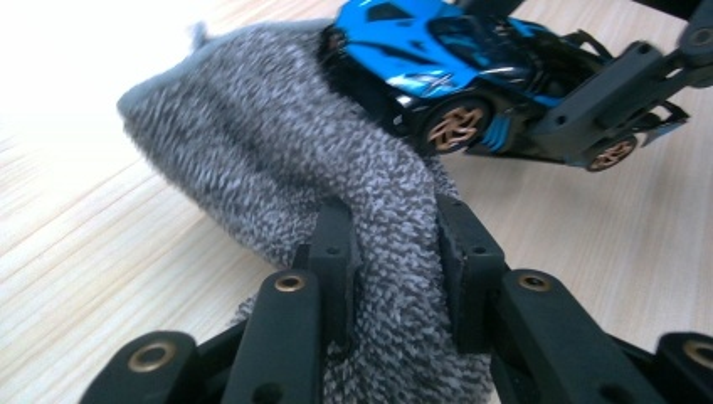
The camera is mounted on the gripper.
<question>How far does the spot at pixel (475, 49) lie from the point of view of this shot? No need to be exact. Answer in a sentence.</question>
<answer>I'd estimate 12 centimeters.</answer>
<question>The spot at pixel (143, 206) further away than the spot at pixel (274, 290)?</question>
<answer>yes</answer>
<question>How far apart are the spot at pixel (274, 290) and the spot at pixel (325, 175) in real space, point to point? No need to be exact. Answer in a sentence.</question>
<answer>That's roughly 3 centimeters.</answer>
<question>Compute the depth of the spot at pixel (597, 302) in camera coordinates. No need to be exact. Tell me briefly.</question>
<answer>About 17 centimeters from the camera.</answer>
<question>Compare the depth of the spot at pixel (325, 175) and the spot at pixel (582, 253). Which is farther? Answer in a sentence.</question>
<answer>The spot at pixel (582, 253) is more distant.</answer>
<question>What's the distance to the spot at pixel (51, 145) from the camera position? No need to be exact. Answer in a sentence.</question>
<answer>That's 19 centimeters.</answer>
